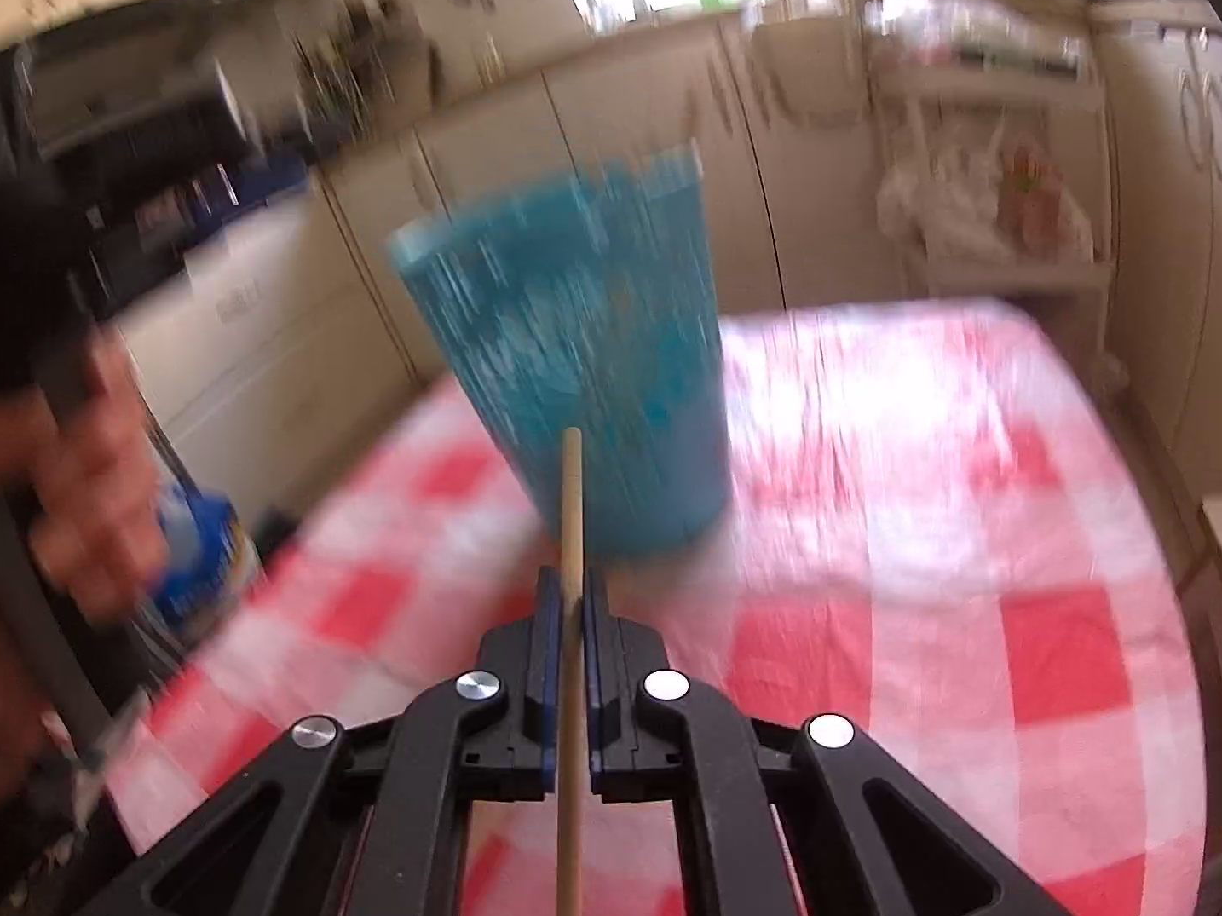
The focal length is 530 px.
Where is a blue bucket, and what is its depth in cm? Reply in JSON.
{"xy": [566, 298], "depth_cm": 15.7}
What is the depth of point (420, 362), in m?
1.573
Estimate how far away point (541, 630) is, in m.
0.095
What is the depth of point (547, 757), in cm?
6.8
